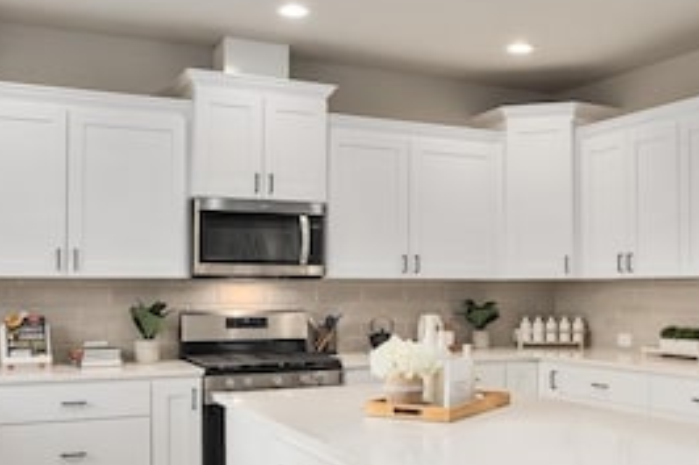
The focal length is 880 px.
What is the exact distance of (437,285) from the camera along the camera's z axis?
5.68 m

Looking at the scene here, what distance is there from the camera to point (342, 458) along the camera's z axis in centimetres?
202

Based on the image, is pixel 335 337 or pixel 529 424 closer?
pixel 529 424

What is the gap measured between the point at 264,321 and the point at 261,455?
225 cm

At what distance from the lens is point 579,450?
2021 millimetres

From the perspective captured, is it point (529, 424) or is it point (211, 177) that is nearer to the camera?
point (529, 424)

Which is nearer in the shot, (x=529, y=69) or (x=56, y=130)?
(x=56, y=130)

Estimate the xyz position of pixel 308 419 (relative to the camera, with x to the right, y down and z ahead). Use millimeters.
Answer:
(-112, 543, 2546)

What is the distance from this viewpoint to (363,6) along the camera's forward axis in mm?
4302

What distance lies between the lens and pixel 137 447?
4.26 metres

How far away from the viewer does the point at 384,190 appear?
17.0ft

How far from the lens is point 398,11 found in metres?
4.38

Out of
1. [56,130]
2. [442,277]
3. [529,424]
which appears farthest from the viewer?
[442,277]

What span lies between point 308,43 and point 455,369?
2912 millimetres

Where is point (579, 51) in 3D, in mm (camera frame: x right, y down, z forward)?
(1345, -1052, 5026)

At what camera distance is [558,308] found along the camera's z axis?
5.90 m

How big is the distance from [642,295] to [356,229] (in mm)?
1763

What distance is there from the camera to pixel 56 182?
14.8 feet

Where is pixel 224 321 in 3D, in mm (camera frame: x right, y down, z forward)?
(-681, 505, 4983)

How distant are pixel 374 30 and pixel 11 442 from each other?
2.68 metres

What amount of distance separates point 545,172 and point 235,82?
1905 millimetres

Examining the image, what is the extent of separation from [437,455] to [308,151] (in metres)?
3.12

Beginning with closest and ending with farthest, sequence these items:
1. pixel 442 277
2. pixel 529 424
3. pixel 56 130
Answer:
1. pixel 529 424
2. pixel 56 130
3. pixel 442 277
